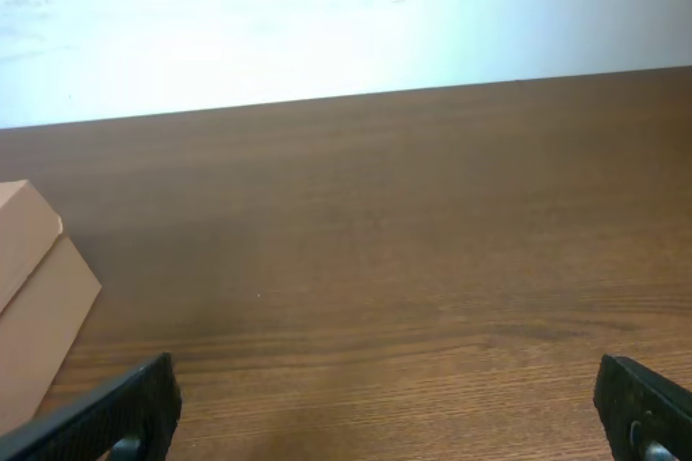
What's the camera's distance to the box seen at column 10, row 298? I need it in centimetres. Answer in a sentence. The camera depth at the box seen at column 10, row 298 is 24.5 centimetres.
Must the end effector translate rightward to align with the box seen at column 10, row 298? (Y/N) N
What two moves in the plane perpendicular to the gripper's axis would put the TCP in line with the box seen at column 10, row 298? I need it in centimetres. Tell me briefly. Move 21.5 centimetres left and 7.4 centimetres down.
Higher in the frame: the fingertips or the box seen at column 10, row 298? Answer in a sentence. The box seen at column 10, row 298 is higher in the frame.
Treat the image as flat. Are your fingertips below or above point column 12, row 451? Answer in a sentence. The fingertips appear above point column 12, row 451 in the image.
